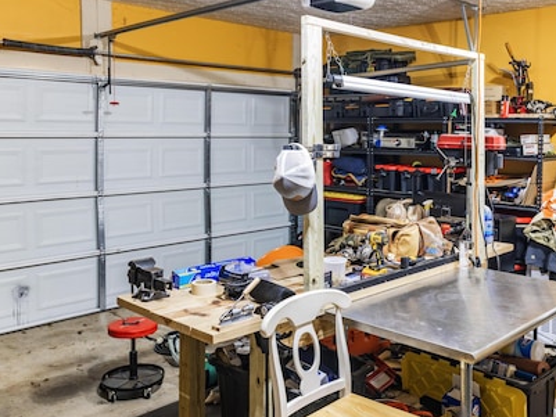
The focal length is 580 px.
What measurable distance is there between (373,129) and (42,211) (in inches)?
119

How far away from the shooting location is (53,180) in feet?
16.0

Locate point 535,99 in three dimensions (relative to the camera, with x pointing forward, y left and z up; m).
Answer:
(4.85, -2.27, 0.96)

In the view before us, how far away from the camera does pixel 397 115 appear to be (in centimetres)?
529

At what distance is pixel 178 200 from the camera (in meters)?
5.63

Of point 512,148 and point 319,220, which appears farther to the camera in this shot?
point 512,148

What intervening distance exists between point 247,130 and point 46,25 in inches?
83.1

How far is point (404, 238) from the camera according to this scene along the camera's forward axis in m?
3.05

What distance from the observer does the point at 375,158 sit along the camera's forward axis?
225 inches

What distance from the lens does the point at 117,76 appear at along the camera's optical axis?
5183 millimetres

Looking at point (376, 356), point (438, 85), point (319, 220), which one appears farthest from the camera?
point (438, 85)

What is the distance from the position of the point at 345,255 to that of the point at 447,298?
2.16ft

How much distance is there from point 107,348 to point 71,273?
950 millimetres

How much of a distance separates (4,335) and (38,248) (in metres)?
0.70

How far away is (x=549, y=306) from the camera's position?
2.39m

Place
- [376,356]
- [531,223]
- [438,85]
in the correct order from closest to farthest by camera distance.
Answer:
1. [376,356]
2. [531,223]
3. [438,85]

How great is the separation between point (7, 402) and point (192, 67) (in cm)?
335

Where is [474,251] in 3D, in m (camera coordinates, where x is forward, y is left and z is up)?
(3.21, -1.12, -0.25)

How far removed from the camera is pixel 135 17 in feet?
17.3

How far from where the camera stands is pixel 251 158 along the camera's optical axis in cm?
613

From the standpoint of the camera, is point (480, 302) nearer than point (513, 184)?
Yes

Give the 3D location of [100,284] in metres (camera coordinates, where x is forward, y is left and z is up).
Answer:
(5.21, 1.53, -0.66)

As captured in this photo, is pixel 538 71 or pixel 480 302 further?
pixel 538 71
